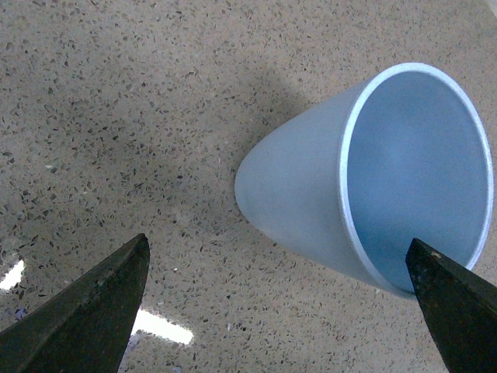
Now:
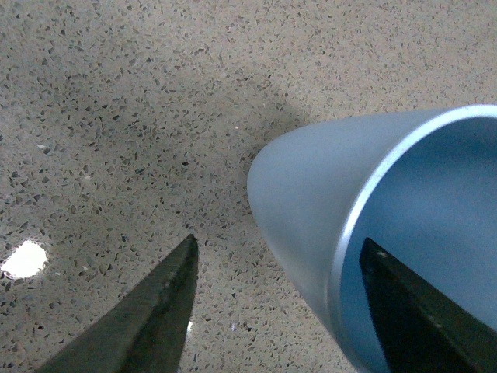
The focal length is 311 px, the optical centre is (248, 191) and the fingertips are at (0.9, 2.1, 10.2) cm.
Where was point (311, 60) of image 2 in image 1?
[293, 77]
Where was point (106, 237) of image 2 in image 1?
[109, 247]
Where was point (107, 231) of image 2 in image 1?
[110, 242]
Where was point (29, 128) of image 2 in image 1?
[37, 150]
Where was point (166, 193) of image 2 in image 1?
[163, 205]
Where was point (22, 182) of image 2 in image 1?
[32, 199]
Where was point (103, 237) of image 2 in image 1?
[106, 247]
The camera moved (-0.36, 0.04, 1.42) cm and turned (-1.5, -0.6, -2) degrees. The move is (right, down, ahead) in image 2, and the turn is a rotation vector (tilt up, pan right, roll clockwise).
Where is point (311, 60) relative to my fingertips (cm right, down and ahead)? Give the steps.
In image 1: (293, 77)
Lens distortion: small
Without the rotation = (293, 77) rotated by (1.5, 0.6, 2) degrees = (301, 69)
Disparity in x = 301 − 311 = -10 px
Pixels from centre = 301 − 248 = 53 px
Depth = (focal length × move right − pixels from centre × move ahead) / disparity = (311 × (-0.36) − 53 × 1.42) / (-10) = (-111.96 − 75.26) / (-10) = -187.22 / (-10) = 18.7 cm
Right of the camera = (x − centre x) × depth / focal length = (311 − 248) × 18.7 / 311 = 3.8 cm
Down from the camera = (y − centre y) × depth / focal length = (60 − 191) × 18.7 / 311 = -7.9 cm
Offset = (right, down, depth) − fingertips = (3.8, -7.9, 18.7) − (0.9, 2.1, 10.2) = (2.9, -10.0, 8.5) cm
If I closed now, would that point be between the fingertips? no
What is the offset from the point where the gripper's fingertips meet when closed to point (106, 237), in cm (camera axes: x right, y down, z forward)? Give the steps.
In image 1: (109, 247)
Lens distortion: small
Without the rotation = (109, 247) rotated by (1.5, 0.6, 2) degrees = (112, 234)
Disparity in x = 112 − 106 = 6 px, too small to triangulate
Estimated depth ≈ 13.7 cm
Right of the camera = (x − centre x) × depth / focal length = (106 − 248) × 13.7 / 311 = -6.3 cm
Down from the camera = (y − centre y) × depth / focal length = (237 − 191) × 13.7 / 311 = 2.0 cm
Offset = (right, down, depth) − fingertips = (-6.3, 2.0, 13.7) − (0.9, 2.1, 10.2) = (-7.2, -0.1, 3.5) cm
If I closed now, would that point be between the fingertips? no
